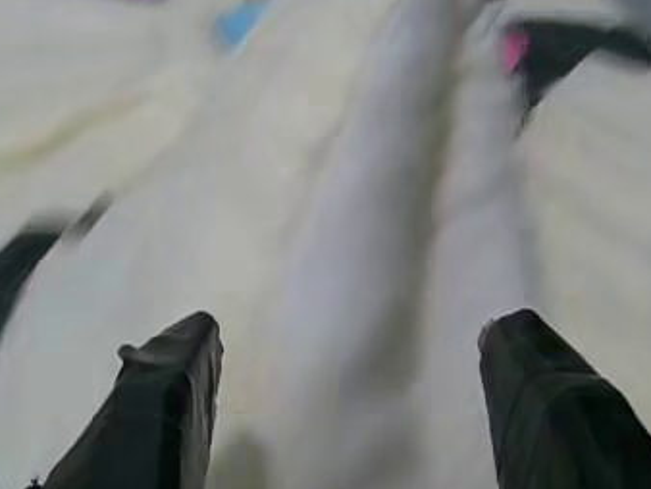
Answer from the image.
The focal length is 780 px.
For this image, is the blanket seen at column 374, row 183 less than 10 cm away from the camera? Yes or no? no
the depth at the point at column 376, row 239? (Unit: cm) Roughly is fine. 18 cm
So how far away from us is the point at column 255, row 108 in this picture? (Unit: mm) 218 mm
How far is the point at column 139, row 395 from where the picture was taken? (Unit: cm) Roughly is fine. 8 cm
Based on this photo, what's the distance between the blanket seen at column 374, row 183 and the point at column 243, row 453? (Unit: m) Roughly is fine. 0.08 m
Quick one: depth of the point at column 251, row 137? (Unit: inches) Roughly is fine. 8 in
